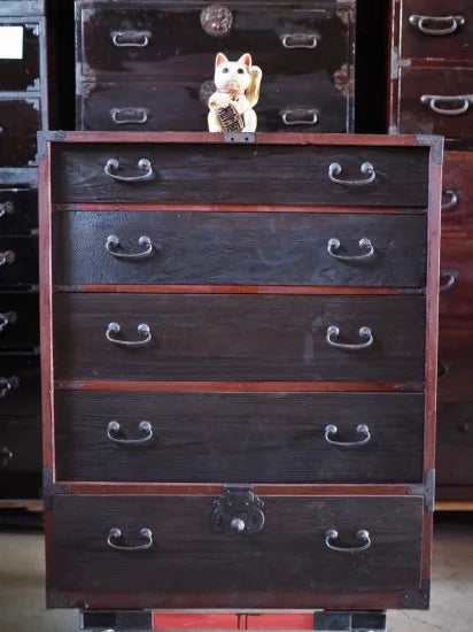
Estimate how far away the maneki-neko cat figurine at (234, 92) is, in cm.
146.3
